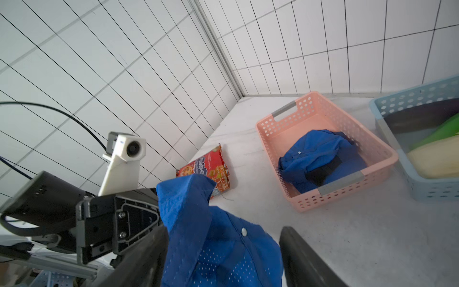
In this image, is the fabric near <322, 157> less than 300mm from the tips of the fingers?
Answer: No.
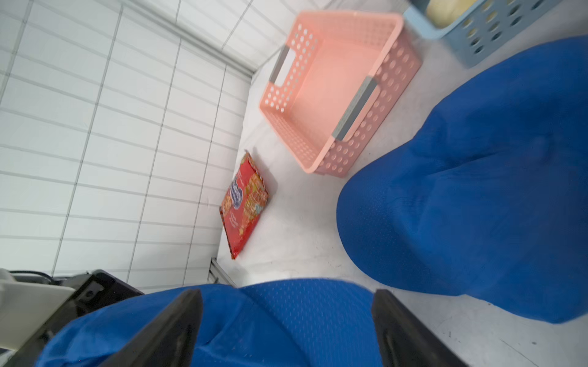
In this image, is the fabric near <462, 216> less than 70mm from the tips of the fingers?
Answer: No.
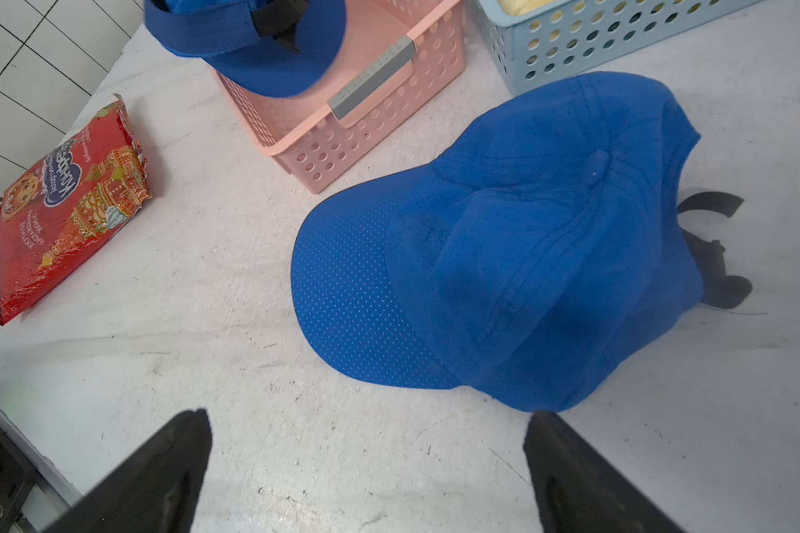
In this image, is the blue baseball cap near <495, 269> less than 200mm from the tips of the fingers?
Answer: Yes.
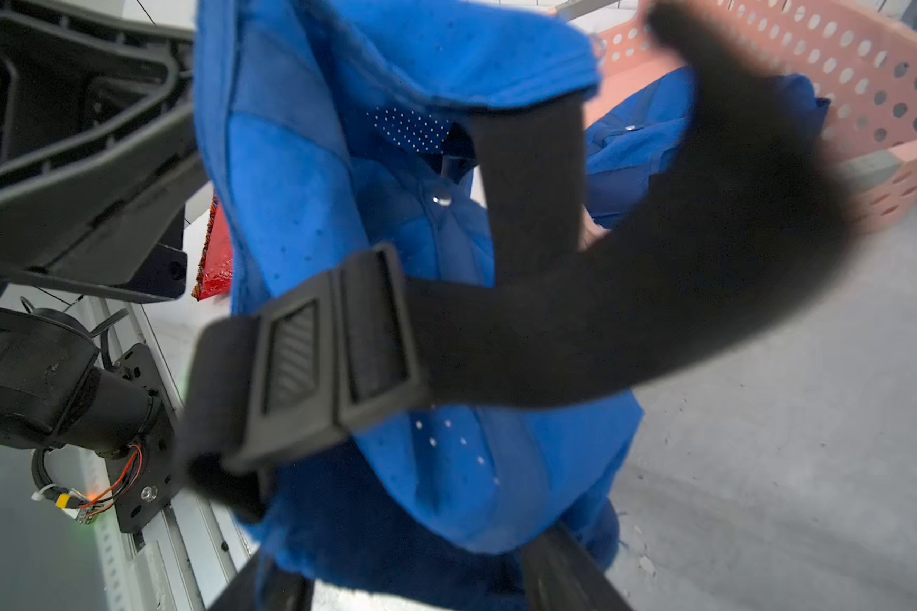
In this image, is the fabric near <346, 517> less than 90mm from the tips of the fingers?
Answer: Yes.
